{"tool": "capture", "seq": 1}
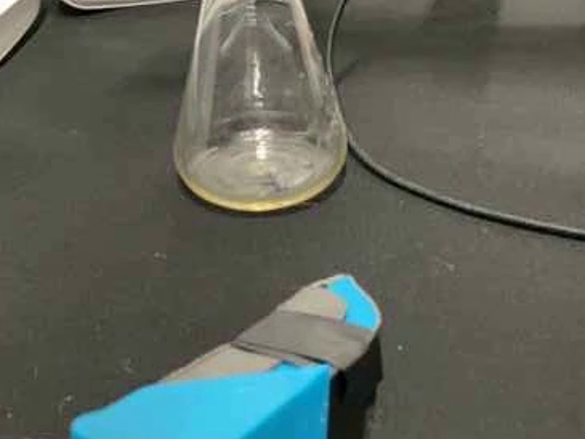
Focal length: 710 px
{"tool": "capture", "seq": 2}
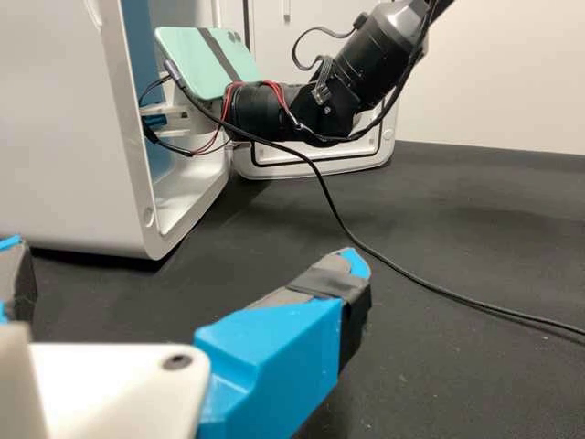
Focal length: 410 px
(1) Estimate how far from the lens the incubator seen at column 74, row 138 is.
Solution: The incubator seen at column 74, row 138 lies at roughly 34 cm from the camera.
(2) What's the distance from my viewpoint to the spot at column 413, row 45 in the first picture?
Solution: The estimated depth of the spot at column 413, row 45 in the first picture from the camera is 47 cm.
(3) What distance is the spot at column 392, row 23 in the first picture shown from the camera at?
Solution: The spot at column 392, row 23 in the first picture shown sits 51 cm from the camera.
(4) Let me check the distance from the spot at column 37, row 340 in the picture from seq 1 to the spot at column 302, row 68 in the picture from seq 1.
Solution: The direct distance between the spot at column 37, row 340 in the picture from seq 1 and the spot at column 302, row 68 in the picture from seq 1 works out to 15 cm.
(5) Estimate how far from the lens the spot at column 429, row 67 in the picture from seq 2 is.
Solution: The z-distance from the camera to the spot at column 429, row 67 in the picture from seq 2 is 72 cm.
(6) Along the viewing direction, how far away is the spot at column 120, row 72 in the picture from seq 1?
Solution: The spot at column 120, row 72 in the picture from seq 1 lies at roughly 46 cm from the camera.
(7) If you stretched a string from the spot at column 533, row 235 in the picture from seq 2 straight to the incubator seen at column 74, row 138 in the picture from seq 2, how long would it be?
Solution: Going straight from the spot at column 533, row 235 in the picture from seq 2 to the incubator seen at column 74, row 138 in the picture from seq 2 covers 47 cm.
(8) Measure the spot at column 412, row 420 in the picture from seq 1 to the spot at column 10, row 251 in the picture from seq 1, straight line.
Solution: Measured in 3D, the distance from the spot at column 412, row 420 in the picture from seq 1 to the spot at column 10, row 251 in the picture from seq 1 is 18 cm.
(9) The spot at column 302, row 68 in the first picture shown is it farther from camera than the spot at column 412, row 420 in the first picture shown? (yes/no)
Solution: yes
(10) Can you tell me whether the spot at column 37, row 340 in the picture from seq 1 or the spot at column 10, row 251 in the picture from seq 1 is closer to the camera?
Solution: Between the spot at column 37, row 340 in the picture from seq 1 and the spot at column 10, row 251 in the picture from seq 1, the one more in the foreground is the spot at column 37, row 340 in the picture from seq 1.
